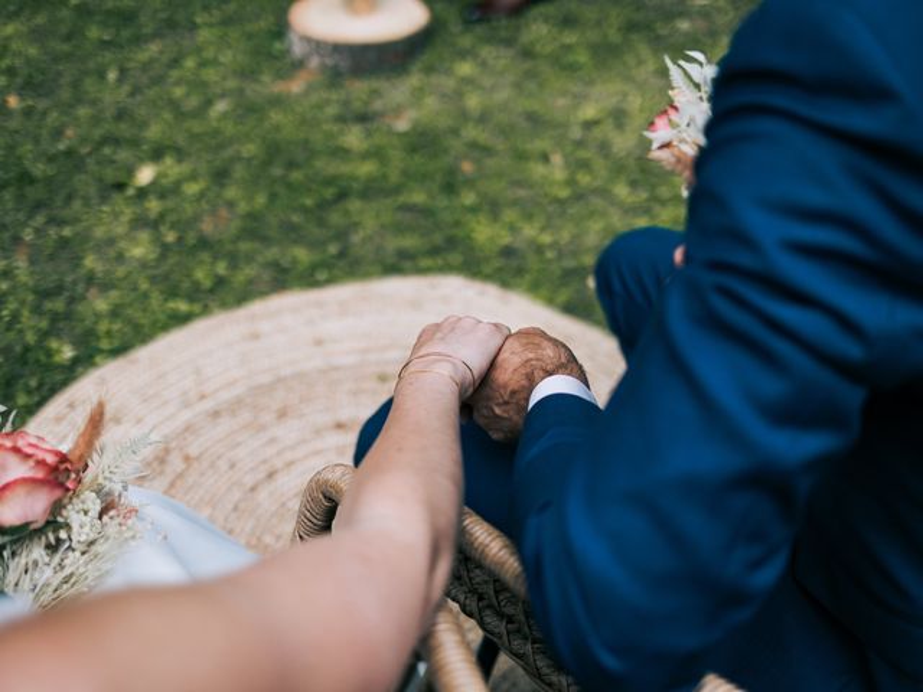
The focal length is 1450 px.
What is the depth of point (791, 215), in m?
0.986
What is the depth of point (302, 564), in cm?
101.0
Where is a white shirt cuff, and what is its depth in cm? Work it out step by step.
Pixel: (560, 388)
Edge pixels: (532, 389), (589, 389)
Apparent span = 589 - 532 = 57 px
Physical span ≈ 5.2 cm
Distance from the camera = focal length × physical span / apparent span = 1450 × 5.2 / 57 = 132.3 cm
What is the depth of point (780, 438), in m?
1.013
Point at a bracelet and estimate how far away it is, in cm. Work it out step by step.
Pixel: (442, 355)
Edge pixels: (407, 361), (473, 371)
Apparent span = √((473 - 407)² + (371 - 361)²) = 67 px
Physical span ≈ 6.2 cm
Distance from the camera = focal length × physical span / apparent span = 1450 × 6.2 / 67 = 134.2 cm
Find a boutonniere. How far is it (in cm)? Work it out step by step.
Pixel: (684, 117)
Edge pixels: (684, 195), (695, 51)
Apparent span = √((695 - 684)² + (195 - 51)²) = 144 px
Physical span ≈ 14.2 cm
Distance from the camera = focal length × physical span / apparent span = 1450 × 14.2 / 144 = 143.0 cm
